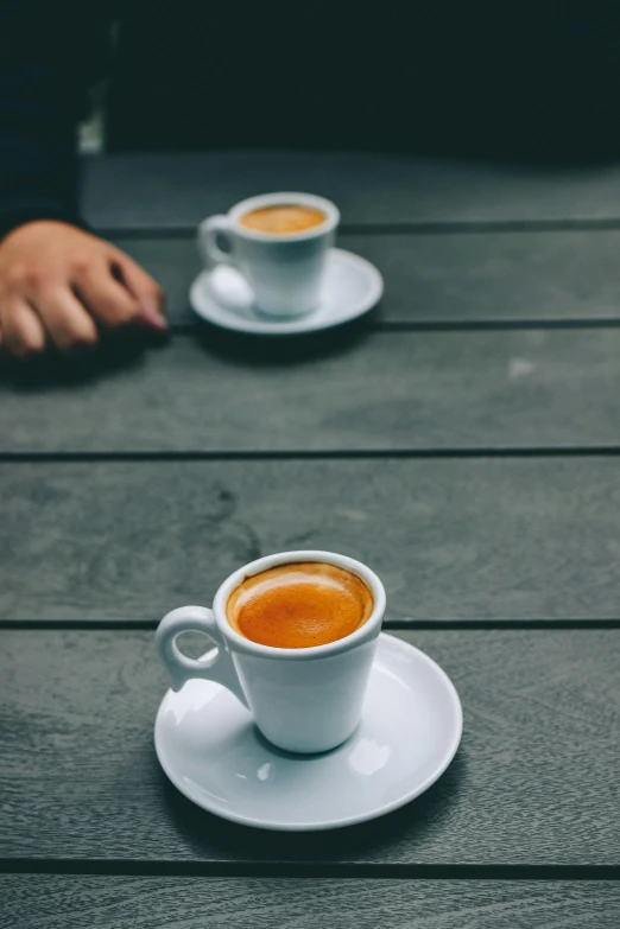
Prompt: Any idea how far the coffee cup with saucer at (302, 717) is from the cup rim at (312, 650)?
Response: Going straight from the coffee cup with saucer at (302, 717) to the cup rim at (312, 650) covers 0.030 metres.

Prompt: Distance from the espresso coffee at (299, 605) to the cup handle at (191, 666)?
Response: The distance separating the cup handle at (191, 666) and the espresso coffee at (299, 605) is roughly 0.048 metres.

Prompt: Estimate how far the white espresso cup at (282, 674) lies from the point at (602, 388) in the physical scene.
Response: As the crow flies, the point at (602, 388) to the white espresso cup at (282, 674) is 0.336 metres.

Prompt: Estimate depth: the point at (276, 729).
Response: The camera sees the point at (276, 729) at a depth of 0.639 metres.

